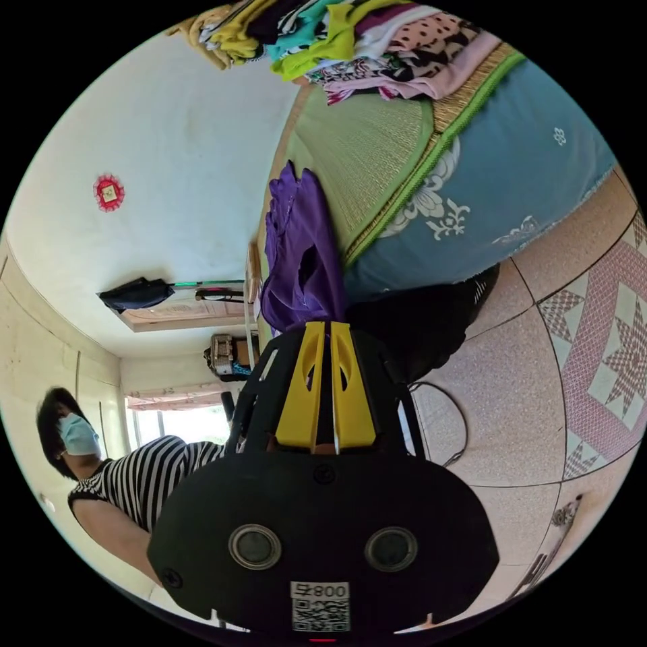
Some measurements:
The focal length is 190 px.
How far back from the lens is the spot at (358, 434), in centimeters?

6.1 cm

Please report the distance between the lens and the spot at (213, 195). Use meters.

0.846 m

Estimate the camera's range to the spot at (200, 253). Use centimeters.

121.1 cm

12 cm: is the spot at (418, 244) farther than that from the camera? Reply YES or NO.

YES

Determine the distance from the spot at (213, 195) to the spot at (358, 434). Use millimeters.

1331 mm

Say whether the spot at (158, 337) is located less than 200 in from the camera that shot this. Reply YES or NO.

YES

